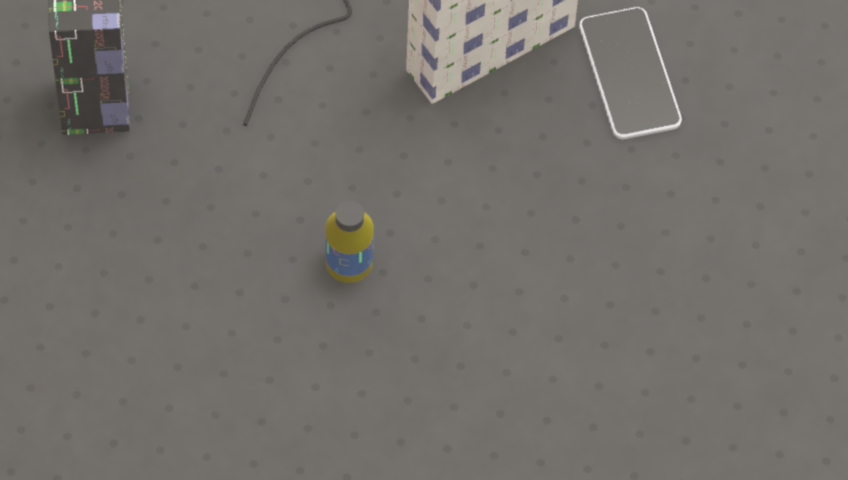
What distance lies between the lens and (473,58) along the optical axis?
360.0 cm

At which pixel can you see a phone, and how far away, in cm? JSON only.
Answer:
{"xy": [630, 73], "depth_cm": 364.5}

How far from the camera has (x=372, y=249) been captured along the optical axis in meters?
3.493

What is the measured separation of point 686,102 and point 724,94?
0.044 m

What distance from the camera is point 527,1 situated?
3569mm

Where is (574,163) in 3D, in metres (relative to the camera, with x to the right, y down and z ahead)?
(0.163, -0.083, 3.597)

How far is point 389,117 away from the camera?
11.874 feet

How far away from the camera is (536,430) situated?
11.280 feet

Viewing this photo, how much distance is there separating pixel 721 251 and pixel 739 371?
0.144m

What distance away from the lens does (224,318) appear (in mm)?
3493

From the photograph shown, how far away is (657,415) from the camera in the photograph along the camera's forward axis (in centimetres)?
345.0

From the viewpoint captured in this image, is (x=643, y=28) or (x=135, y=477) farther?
(x=643, y=28)

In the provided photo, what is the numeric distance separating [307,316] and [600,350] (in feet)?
1.019

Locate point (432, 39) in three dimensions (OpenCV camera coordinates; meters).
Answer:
(0.009, -0.213, 3.523)

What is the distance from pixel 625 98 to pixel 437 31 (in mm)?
251

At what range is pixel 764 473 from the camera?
134.69 inches
